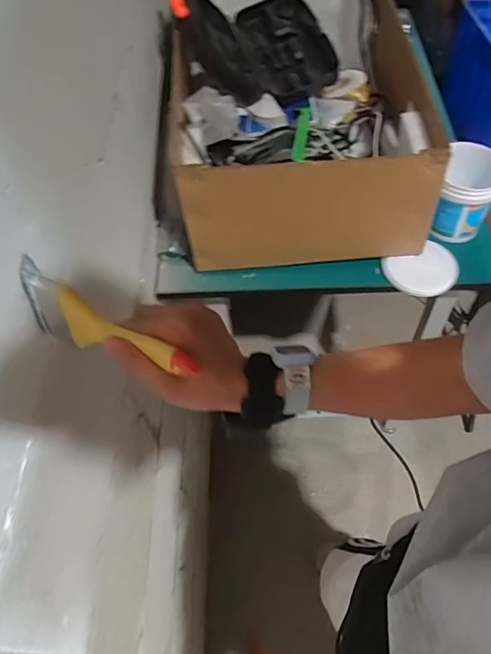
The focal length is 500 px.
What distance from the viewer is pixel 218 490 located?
1.33 m

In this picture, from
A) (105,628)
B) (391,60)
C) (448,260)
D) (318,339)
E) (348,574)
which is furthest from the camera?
(318,339)

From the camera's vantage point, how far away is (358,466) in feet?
4.45

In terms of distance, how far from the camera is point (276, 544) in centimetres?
126.8

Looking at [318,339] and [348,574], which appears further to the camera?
[318,339]

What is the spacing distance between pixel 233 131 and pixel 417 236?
35.0 centimetres

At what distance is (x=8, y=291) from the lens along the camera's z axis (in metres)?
0.42

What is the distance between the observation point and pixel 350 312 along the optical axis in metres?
1.59

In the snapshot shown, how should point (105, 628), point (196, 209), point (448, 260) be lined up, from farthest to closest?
1. point (448, 260)
2. point (196, 209)
3. point (105, 628)

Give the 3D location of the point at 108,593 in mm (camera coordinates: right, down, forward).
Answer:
(-150, 303, 571)

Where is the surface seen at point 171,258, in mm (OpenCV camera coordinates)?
(-118, -114, 871)

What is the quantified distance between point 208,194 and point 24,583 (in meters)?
0.51

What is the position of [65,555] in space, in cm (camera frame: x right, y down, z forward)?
(-16.4, 21.6, 47.9)

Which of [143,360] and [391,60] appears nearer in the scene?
[143,360]

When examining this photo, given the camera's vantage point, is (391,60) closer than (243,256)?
No

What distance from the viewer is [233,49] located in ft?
3.09

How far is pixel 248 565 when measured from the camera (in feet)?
4.06

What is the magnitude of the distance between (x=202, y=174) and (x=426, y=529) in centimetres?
51.9

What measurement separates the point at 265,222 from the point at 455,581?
539 millimetres

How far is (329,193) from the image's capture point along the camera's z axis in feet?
2.25

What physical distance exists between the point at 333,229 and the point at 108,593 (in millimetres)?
556

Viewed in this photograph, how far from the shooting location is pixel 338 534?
1.30 meters

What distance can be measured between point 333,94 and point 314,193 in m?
0.35
